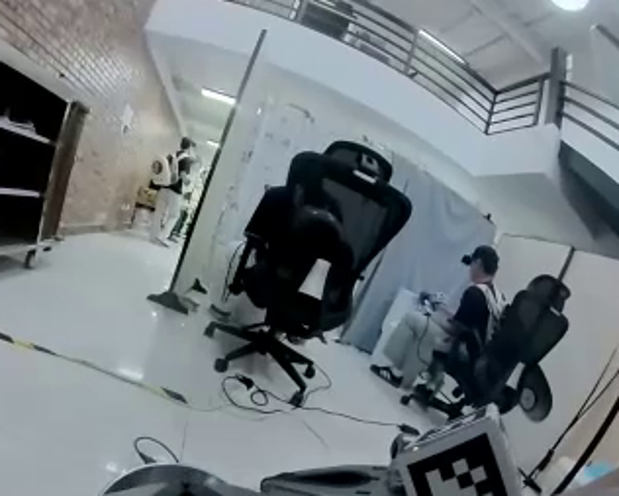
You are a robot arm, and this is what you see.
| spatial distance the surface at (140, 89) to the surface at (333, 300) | 3.01 m |
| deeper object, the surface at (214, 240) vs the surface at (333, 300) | the surface at (214, 240) |
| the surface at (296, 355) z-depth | 1.37 m |
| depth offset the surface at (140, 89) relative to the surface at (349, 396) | 1.28 m |
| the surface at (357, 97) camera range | 2.65 m |
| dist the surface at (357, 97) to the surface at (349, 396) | 2.36 m |
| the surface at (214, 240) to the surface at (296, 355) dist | 1.08 m |
